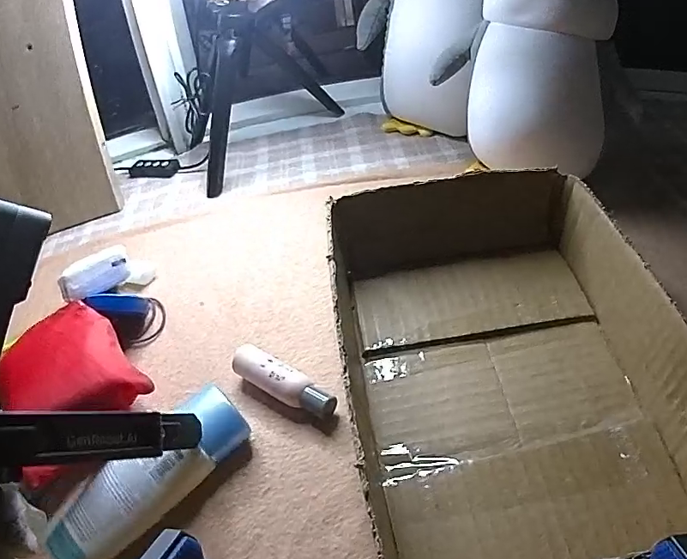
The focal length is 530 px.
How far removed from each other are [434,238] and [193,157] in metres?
0.343

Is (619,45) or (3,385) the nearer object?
(3,385)

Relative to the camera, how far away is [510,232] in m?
0.368

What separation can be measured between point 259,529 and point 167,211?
352mm

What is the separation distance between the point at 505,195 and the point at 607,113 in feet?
0.423

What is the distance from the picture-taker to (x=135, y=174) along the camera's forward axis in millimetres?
586

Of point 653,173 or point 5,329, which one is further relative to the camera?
point 653,173

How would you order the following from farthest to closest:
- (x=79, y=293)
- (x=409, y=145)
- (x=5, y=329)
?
(x=409, y=145) > (x=79, y=293) > (x=5, y=329)

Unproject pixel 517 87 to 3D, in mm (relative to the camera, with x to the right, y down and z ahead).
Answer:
(127, -153, 374)

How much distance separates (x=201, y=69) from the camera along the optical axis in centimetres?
53.5

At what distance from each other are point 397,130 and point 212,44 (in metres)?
0.221

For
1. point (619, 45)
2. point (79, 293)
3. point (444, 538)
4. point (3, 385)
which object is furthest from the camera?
point (619, 45)

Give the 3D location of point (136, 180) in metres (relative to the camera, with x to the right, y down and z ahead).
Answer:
(-0.243, -0.122, 0.581)

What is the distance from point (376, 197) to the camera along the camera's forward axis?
346 mm

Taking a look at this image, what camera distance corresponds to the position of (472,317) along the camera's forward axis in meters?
0.327

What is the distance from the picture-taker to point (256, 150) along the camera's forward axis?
57.4 cm

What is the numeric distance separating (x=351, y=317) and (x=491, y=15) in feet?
0.860

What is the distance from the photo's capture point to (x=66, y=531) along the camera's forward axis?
0.782 ft

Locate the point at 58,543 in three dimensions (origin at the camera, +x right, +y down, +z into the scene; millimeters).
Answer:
(-165, 134, 236)

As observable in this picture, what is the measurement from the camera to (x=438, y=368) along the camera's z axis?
304mm

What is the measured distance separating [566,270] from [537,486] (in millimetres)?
168

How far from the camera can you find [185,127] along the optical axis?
1.810ft

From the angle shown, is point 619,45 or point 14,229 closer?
point 14,229
